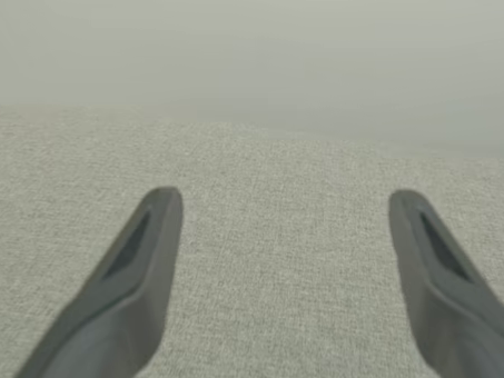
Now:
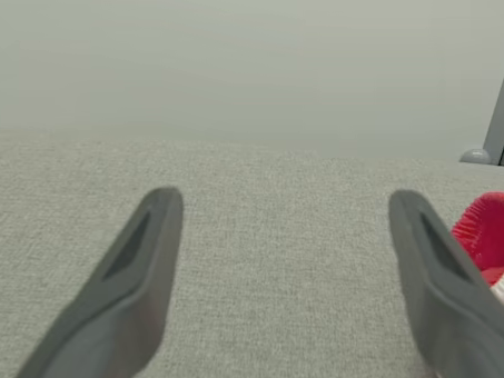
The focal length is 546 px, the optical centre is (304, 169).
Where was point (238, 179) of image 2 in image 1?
[322, 168]
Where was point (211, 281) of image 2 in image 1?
[306, 267]
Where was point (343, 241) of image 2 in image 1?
hidden
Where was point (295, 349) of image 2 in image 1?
[393, 339]
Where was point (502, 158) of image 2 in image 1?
out of view
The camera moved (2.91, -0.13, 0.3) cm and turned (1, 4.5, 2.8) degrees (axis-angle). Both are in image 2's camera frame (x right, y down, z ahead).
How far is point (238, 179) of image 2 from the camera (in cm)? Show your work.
Same point in image 1: (322, 168)
Lens distortion: small
Corrected for the turn = (322, 168) rotated by (-1, -4.5, -2.8) degrees = (279, 178)
Parallax in x = 279 - 238 = 41 px
Pixels from centre = 279 - 304 = -25 px
Depth = (focal length * move right - pixels from centre * move ahead) / parallax = (546 * 2.91 - (-25) * 0.3) / 41 = (1588.86 - (-7.5)) / 41 = 1596.36 / 41 = 38.9 cm
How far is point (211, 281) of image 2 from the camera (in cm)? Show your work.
Same point in image 1: (306, 267)
Lens distortion: small
Corrected for the turn = (306, 267) rotated by (-1, -4.5, -2.8) degrees = (268, 278)
Parallax in x = 268 - 211 = 57 px
Pixels from centre = 268 - 304 = -36 px
Depth = (focal length * move right - pixels from centre * move ahead) / parallax = (546 * 2.91 - (-36) * 0.3) / 57 = (1588.86 - (-10.8)) / 57 = 1599.66 / 57 = 28.1 cm
